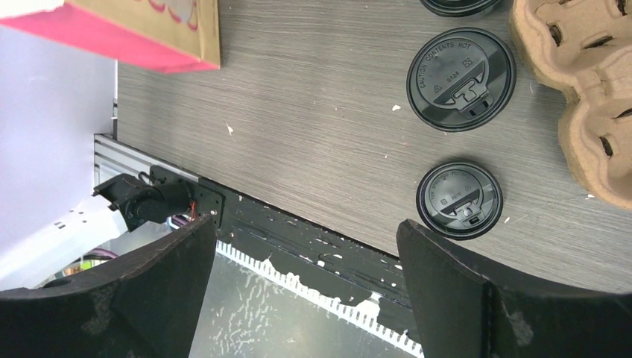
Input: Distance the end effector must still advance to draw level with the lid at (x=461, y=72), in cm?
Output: Approximately 16.8 centimeters.
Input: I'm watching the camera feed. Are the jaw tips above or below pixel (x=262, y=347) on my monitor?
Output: Above.
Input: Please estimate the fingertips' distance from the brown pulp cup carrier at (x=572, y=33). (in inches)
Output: 12.0 inches.
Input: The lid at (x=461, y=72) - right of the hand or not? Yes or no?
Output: Yes.
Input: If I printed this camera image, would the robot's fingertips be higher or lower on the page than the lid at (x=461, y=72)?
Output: Lower.
